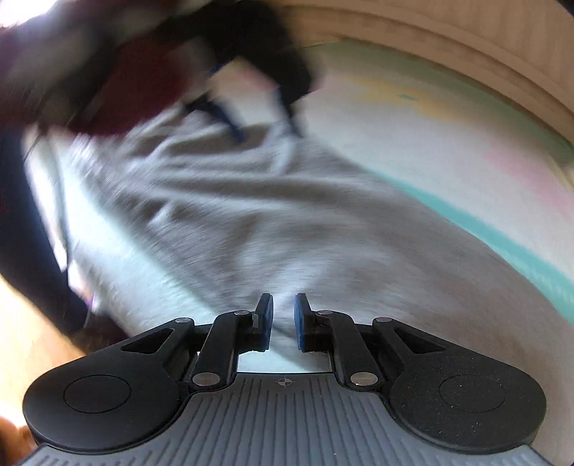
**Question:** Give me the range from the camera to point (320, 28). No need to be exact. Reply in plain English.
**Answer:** It's about 38 inches away.

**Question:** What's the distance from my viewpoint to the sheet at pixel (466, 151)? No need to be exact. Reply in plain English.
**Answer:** It's about 18 inches away.

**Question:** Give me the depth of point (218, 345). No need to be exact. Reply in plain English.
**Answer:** Somewhere near 3 inches.

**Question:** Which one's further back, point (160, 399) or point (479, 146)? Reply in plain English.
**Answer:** Point (479, 146) is farther.

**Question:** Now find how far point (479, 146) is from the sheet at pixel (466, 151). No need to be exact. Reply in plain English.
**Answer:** They're about 3 inches apart.

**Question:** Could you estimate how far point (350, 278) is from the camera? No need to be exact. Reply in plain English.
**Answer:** I'd say 9 inches.

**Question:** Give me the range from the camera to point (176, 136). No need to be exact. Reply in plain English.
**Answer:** I'd say 14 inches.

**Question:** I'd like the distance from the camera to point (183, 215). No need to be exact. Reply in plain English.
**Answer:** That's 11 inches.

